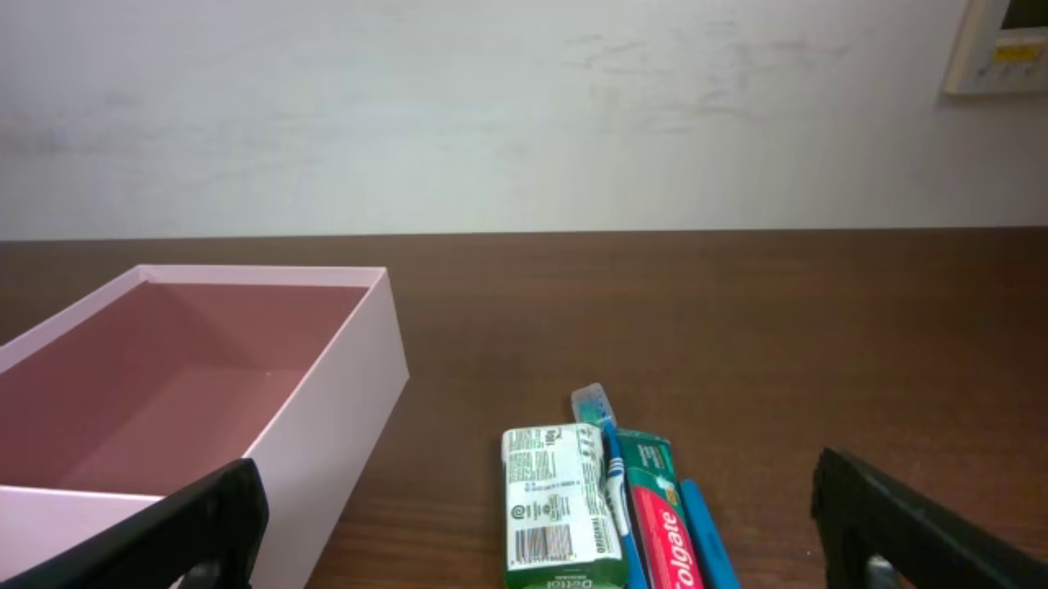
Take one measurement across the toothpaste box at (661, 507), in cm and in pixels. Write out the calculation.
Physical size ≈ 2.5 cm
Opposite edges: (634, 514), (680, 503)
Size in the image = √((680 − 634)² + (514 − 503)²) = 47 px
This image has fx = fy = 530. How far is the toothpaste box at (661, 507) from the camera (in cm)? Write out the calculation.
Distance from the camera = focal length × physical size ÷ size in the image = 530 × 2.5 ÷ 47 = 28.2 cm
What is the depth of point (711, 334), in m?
0.43
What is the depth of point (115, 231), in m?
0.70
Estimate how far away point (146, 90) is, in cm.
60.3
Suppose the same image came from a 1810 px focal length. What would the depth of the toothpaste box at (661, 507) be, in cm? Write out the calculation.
Distance from the camera = focal length × physical size ÷ size in the image = 1810 × 2.5 ÷ 47 = 96.3 cm
